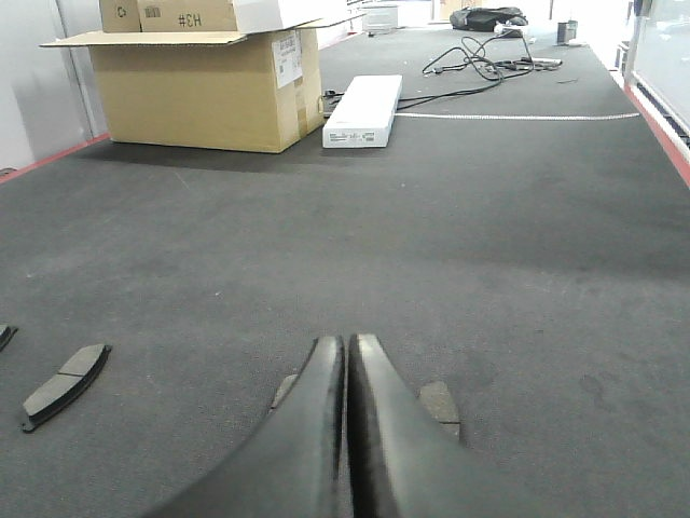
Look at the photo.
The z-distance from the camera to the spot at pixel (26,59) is 1193 millimetres.
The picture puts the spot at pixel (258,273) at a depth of 698 millimetres.
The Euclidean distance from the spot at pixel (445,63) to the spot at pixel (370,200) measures 1362 millimetres.
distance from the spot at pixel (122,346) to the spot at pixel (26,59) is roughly 933 millimetres
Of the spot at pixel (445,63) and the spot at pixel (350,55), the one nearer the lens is the spot at pixel (445,63).
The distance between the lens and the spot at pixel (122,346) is 575 millimetres.
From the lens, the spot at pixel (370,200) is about 898 millimetres away.
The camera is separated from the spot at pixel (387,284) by 656 millimetres.
